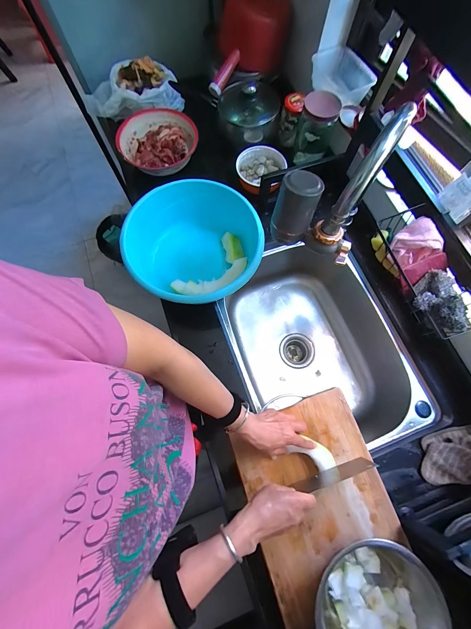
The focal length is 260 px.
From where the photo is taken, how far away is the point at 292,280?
0.870 m

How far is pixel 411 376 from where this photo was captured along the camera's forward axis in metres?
0.671

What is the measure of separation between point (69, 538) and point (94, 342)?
0.476 ft

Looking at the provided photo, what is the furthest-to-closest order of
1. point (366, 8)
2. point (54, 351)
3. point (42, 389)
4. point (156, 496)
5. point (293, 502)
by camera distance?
point (366, 8) → point (293, 502) → point (156, 496) → point (54, 351) → point (42, 389)

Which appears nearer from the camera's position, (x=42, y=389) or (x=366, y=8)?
(x=42, y=389)

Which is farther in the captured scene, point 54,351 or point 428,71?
point 428,71

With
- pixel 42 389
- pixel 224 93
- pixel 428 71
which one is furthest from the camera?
pixel 224 93

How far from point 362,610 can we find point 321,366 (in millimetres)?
515

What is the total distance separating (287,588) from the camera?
475 mm

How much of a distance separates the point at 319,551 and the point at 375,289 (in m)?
0.600

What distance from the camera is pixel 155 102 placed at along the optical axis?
31.42 inches

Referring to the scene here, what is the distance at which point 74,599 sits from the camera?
0.175 metres

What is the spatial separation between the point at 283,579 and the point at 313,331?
608 mm

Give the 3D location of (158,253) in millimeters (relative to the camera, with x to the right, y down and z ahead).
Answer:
(-213, -169, 718)

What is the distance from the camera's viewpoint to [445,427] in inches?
22.59

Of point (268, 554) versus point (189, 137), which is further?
point (189, 137)

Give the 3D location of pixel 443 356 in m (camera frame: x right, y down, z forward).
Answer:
(0.490, 0.099, 0.602)

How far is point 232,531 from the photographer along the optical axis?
1.201ft

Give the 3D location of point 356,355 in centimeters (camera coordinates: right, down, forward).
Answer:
(38.5, 12.9, 81.4)

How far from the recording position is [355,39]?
2.202 feet

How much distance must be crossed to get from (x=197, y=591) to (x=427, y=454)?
0.518m

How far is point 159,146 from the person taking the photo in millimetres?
727

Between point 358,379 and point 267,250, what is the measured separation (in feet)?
1.593
